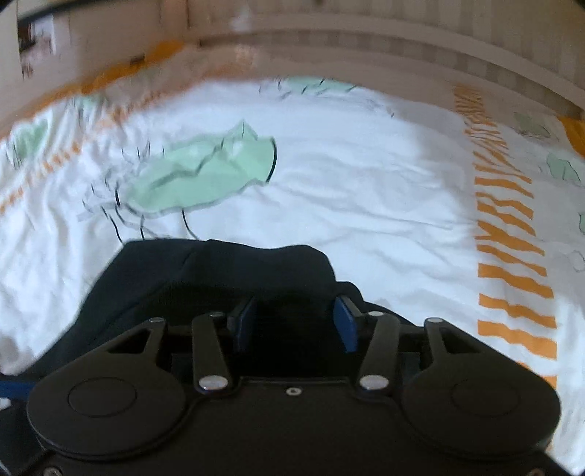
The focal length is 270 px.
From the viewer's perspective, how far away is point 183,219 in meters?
0.269

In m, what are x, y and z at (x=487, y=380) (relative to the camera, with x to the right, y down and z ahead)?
(0.047, 0.034, 0.048)

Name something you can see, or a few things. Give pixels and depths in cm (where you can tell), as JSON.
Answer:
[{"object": "dark cloth", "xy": [219, 271]}, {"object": "bed cover", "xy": [366, 176], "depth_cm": 31.9}]

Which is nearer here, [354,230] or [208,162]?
[354,230]

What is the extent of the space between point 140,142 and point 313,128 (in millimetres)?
331

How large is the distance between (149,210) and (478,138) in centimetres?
57.2

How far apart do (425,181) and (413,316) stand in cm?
20.3

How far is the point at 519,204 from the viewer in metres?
0.272

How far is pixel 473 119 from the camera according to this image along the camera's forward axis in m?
0.504

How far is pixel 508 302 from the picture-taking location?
0.177 m

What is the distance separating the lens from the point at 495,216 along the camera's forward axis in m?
0.260

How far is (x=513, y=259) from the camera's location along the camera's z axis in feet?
0.698

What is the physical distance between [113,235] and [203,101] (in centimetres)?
47.6

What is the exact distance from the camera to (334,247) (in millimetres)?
233

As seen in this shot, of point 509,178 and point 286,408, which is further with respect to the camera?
point 509,178

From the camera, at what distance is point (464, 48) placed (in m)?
0.610

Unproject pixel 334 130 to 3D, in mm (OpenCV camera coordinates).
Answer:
(61, -176, 408)

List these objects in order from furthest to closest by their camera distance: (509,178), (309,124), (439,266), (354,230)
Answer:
(309,124), (509,178), (354,230), (439,266)
